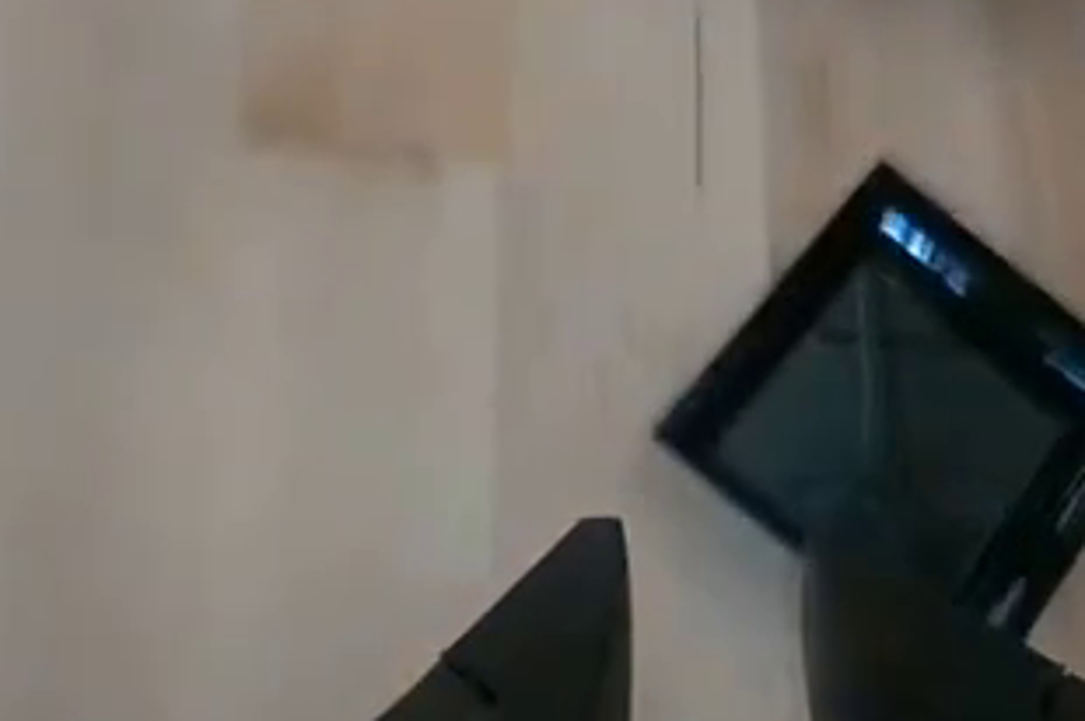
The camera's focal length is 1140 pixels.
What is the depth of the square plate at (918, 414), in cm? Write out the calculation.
Physical size ≈ 6.3 cm
Edges: (767, 299), (1078, 549)
Apparent size = √((1078 − 767)² + (549 − 299)²) = 399 px
Depth = focal length × physical size ÷ apparent size = 1140 × 6.3 ÷ 399 = 18.0 cm
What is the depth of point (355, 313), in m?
0.179
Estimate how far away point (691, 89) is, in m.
0.199
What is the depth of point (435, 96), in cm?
19.1
